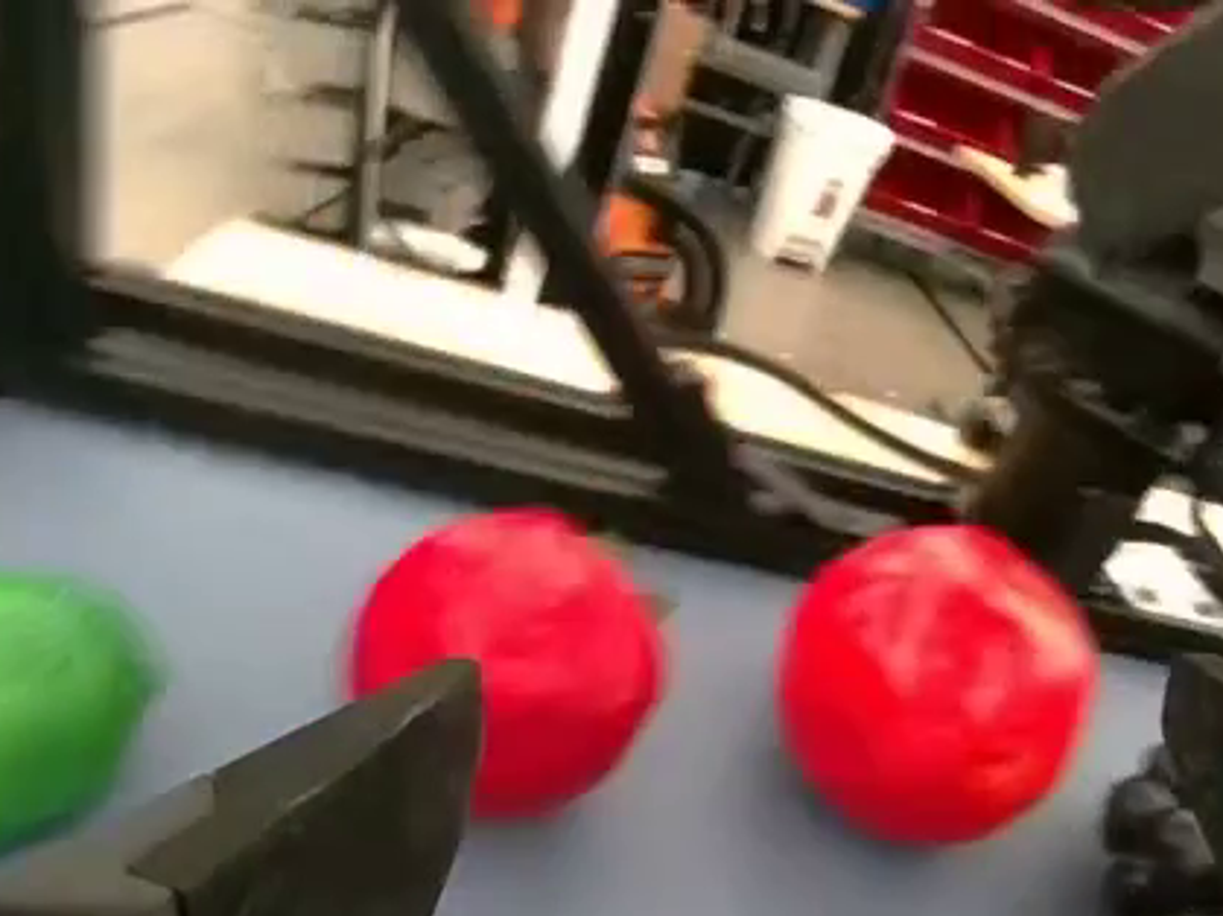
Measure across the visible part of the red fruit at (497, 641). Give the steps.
Actual size: about 5.8 cm
Endpoints: (405, 551), (620, 761)
Apparent size = sqrt((620 - 405)^2 + (761 - 551)^2) = 301 px
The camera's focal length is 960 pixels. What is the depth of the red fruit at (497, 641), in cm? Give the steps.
Depth = focal length * actual size / apparent size = 960 * 5.8 / 301 = 18.5 cm
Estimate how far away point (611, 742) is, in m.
0.185
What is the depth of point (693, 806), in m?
0.222
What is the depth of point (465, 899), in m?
0.184
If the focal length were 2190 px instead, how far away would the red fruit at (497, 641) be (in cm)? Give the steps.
Depth = focal length * actual size / apparent size = 2190 * 5.8 / 301 = 42.2 cm
